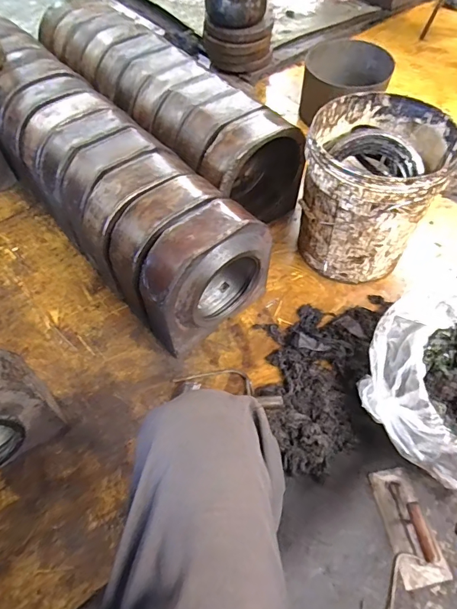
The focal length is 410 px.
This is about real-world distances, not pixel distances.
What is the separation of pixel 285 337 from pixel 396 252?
0.341 metres

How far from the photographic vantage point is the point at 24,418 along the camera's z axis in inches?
28.31

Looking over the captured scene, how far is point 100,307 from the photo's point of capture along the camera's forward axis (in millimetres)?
1038

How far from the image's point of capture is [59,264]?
1136 millimetres

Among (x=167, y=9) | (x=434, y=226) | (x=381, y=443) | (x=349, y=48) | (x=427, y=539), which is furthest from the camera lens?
(x=167, y=9)

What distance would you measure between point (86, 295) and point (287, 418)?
0.588 meters

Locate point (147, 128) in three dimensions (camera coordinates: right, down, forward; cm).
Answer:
(-21.7, -47.0, 110.4)

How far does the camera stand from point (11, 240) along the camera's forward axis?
1.176 meters

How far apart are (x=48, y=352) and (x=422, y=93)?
1658 millimetres

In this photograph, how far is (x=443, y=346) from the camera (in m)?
0.888

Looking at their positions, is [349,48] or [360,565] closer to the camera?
[360,565]

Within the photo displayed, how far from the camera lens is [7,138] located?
110.6cm

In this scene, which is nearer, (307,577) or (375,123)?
(307,577)

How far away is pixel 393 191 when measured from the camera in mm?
811

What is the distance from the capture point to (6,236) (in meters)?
1.183

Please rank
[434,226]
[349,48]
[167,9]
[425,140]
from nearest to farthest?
[425,140] < [434,226] < [349,48] < [167,9]

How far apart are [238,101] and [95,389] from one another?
30.21 inches

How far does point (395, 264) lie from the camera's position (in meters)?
1.097

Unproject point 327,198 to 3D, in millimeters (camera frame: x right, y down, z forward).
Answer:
(217, -232, 909)

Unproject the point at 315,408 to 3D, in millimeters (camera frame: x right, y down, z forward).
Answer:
(182, 218, 871)

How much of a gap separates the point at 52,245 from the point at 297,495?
2.932 feet

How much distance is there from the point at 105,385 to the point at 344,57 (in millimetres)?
1385
